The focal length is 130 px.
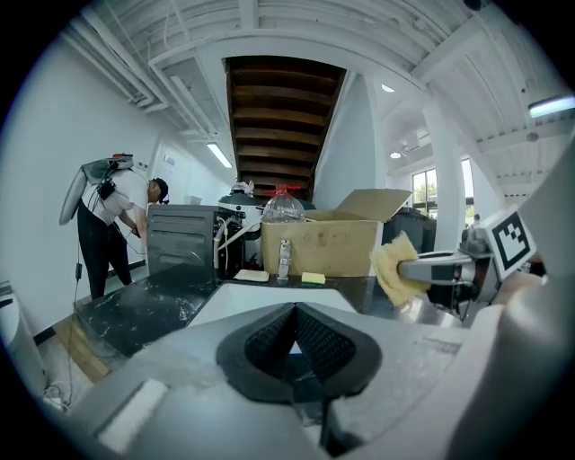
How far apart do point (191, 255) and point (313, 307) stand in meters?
0.831

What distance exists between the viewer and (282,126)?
4.996 feet

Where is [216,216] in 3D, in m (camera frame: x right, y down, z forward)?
(-0.411, -0.091, 0.708)

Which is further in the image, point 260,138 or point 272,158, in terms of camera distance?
point 272,158

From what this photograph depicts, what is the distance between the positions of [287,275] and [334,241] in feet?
0.839

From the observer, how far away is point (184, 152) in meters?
2.183

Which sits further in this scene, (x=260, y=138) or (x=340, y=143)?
(x=260, y=138)

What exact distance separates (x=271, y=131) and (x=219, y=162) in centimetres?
240.0

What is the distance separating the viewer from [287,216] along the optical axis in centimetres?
70.8

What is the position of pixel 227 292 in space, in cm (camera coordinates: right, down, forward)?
(-23.5, 22.9, 46.2)

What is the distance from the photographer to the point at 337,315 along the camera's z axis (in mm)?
78

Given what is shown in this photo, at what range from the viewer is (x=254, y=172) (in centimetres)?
215.0

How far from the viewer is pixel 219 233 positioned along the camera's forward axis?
0.709 meters

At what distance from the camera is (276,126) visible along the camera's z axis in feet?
5.030

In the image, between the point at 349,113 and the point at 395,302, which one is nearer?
the point at 395,302

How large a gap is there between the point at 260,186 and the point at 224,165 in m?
1.971

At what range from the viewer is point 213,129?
6.419 ft
